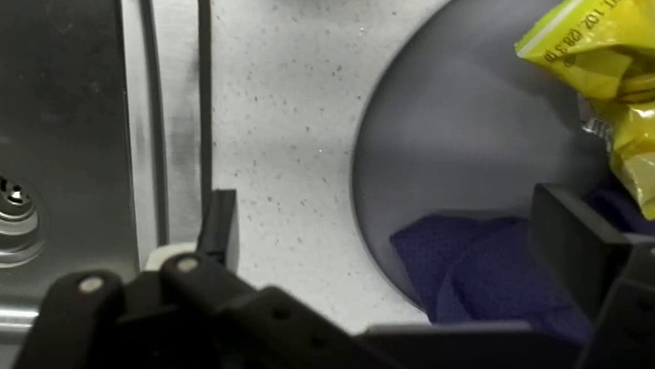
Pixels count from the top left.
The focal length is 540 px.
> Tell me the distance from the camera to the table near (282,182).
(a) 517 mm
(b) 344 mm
b
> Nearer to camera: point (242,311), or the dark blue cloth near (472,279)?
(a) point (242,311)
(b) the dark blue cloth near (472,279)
a
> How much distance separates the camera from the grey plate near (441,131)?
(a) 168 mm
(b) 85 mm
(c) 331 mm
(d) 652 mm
c
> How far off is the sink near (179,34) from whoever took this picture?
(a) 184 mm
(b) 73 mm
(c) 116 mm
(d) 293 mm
d
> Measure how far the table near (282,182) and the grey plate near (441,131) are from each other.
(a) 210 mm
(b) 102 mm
b
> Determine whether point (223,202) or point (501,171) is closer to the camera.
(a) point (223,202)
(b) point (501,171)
a
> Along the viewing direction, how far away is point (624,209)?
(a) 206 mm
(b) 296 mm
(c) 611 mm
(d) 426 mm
b
